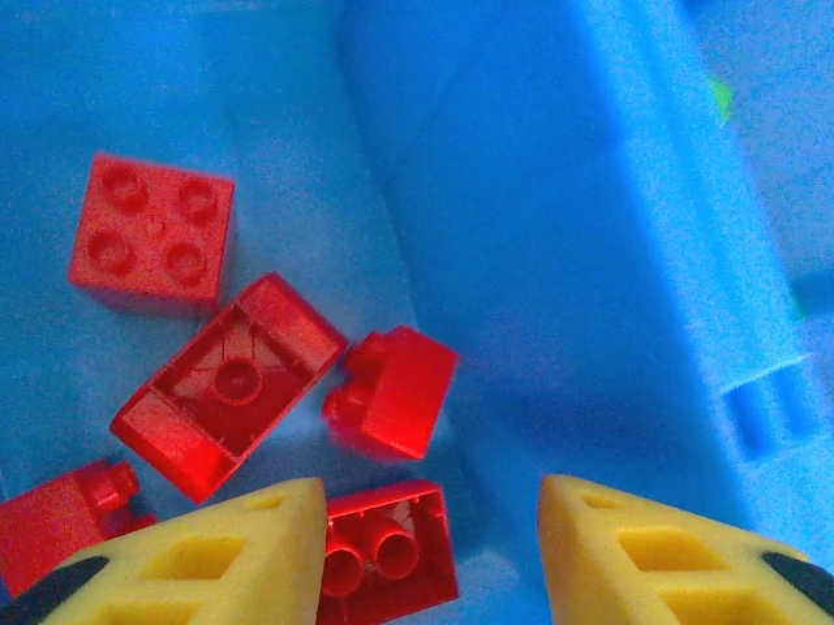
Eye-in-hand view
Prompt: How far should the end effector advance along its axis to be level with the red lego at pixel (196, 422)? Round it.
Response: about 3 centimeters

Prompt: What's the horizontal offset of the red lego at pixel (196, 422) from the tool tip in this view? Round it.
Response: 6 centimeters left

